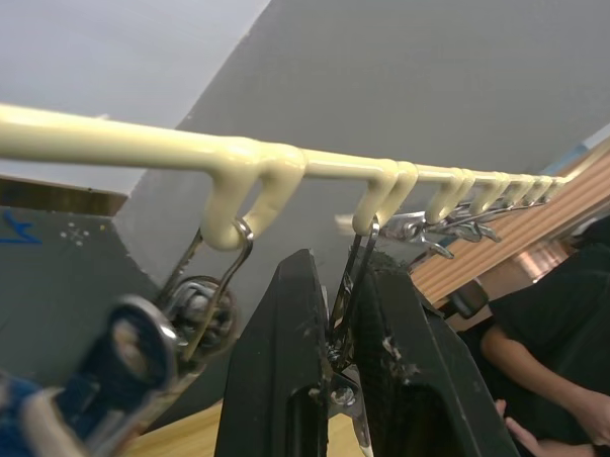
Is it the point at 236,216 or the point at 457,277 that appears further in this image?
the point at 457,277

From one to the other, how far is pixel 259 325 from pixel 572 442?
109.6cm

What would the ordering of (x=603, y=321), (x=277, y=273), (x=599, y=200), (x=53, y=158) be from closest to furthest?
(x=53, y=158) < (x=277, y=273) < (x=599, y=200) < (x=603, y=321)

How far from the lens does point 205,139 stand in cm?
6.5

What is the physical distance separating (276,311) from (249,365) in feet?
0.04

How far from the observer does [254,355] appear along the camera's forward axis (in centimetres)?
6.5

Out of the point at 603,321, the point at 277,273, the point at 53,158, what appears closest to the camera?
the point at 53,158

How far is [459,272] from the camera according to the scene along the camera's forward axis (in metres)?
0.43

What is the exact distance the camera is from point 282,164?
0.07 metres

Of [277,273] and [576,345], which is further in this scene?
[576,345]

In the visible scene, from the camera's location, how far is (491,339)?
946 millimetres

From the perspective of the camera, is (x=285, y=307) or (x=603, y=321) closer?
(x=285, y=307)

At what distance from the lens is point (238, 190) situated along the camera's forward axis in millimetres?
70

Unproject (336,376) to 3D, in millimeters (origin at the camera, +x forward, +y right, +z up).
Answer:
(83, 6, -31)

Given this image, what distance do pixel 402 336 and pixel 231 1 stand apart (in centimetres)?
92.9

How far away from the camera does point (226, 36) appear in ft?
2.92

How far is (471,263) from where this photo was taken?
427mm

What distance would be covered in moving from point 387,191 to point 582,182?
0.38 m

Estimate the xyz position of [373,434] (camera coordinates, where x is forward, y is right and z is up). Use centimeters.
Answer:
(6.8, 1.2, -3.6)

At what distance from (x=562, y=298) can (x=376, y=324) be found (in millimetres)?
1037

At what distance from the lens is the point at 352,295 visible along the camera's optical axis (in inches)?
3.15

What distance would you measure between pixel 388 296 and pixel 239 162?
1.43 inches

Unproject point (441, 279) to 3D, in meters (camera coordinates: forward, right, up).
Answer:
(0.442, 0.151, -0.057)
